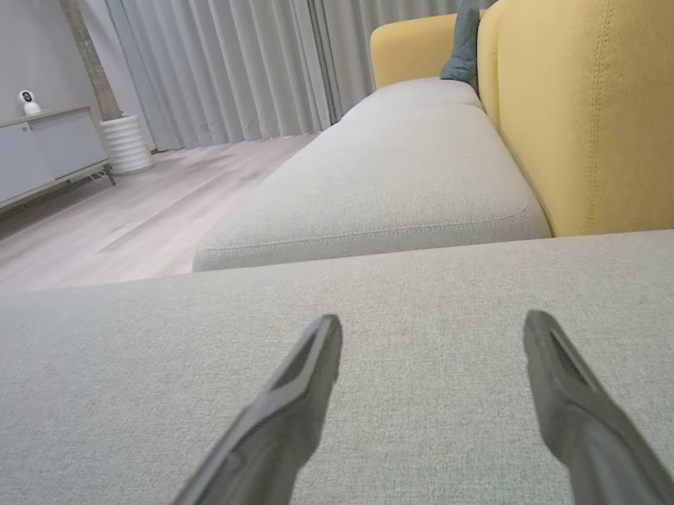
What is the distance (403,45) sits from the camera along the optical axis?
2.689m

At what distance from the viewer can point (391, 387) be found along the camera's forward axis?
27.0cm

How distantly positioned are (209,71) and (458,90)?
8.387 ft

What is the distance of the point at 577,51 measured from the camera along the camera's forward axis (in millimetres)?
507

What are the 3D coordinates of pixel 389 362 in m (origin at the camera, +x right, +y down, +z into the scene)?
(0.034, 0.072, 0.292)

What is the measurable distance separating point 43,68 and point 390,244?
11.189 ft

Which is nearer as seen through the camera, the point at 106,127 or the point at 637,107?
the point at 637,107

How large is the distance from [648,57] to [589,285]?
29.8 centimetres

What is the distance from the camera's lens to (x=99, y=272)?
5.805 ft

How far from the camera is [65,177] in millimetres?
2871

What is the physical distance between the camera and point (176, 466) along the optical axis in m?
0.258

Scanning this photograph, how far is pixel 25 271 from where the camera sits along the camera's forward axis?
1944mm

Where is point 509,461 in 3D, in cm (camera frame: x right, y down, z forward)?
(8.3, 10.3, 20.3)

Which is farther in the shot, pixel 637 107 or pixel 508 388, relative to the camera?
pixel 637 107

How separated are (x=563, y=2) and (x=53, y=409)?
2.245 feet

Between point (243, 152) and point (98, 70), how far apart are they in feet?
3.387

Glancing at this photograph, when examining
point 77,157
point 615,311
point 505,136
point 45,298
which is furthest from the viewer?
point 77,157

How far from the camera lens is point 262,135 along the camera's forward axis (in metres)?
4.059

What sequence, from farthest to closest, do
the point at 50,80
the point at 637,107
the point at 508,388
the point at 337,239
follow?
the point at 50,80
the point at 337,239
the point at 637,107
the point at 508,388

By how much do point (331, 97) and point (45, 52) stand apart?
1.859 meters

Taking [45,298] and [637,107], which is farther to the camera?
[45,298]

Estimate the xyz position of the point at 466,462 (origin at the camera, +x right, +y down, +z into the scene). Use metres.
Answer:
(0.063, 0.104, 0.209)

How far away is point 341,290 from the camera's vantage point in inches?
16.01
